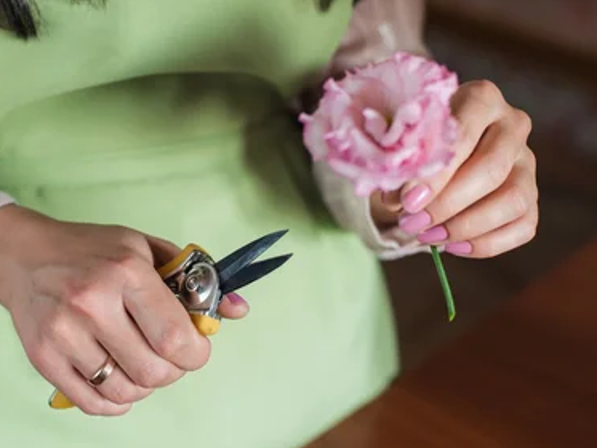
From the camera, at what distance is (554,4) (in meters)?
1.94

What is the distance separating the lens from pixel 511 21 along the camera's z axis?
1990mm

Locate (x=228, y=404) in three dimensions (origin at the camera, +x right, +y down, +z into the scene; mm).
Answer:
(-52, 134, 767)

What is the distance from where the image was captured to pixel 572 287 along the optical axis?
0.89 metres

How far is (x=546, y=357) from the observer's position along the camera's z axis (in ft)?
2.69

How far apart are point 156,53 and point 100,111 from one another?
0.19 ft

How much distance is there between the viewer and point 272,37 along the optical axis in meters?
0.75

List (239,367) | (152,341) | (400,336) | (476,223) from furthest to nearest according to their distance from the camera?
1. (400,336)
2. (239,367)
3. (476,223)
4. (152,341)

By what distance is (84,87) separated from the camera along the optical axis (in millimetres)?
688

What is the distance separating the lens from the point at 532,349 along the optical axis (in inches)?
32.5

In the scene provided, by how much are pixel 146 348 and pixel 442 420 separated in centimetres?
29

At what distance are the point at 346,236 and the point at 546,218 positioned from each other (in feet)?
3.62

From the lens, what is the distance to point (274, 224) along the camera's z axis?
79 centimetres

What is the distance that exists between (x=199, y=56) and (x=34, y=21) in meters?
0.12

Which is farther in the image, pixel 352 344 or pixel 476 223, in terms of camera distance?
pixel 352 344

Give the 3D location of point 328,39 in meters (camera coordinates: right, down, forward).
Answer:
(0.02, -0.14, 0.79)

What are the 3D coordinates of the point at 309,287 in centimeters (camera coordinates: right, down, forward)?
(1, 5, 81)

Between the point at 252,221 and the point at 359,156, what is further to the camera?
the point at 252,221

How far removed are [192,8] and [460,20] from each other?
1424 mm

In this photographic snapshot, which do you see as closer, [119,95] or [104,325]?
[104,325]

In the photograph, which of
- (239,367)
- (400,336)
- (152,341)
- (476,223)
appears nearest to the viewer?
(152,341)

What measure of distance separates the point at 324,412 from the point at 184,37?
33cm

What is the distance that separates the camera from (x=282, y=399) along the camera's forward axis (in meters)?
0.80
